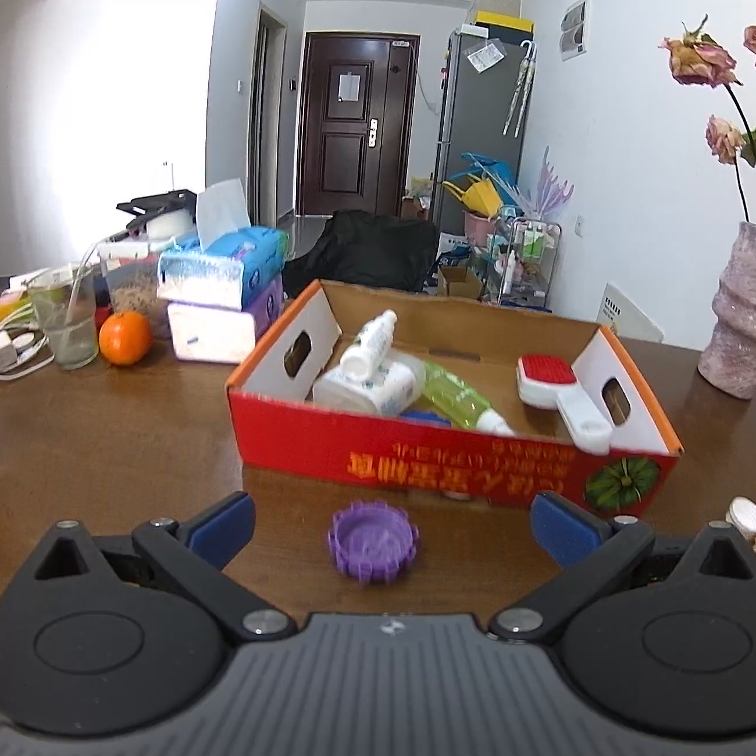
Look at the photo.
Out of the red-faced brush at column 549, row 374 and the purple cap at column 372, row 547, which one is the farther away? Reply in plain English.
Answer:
My answer is the red-faced brush.
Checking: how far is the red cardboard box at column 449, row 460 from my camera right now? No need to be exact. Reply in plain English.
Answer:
I'd say 286 mm.
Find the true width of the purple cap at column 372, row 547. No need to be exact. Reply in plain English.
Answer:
55 mm or so.
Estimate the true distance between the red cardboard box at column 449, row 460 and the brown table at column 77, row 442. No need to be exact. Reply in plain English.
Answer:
321 mm
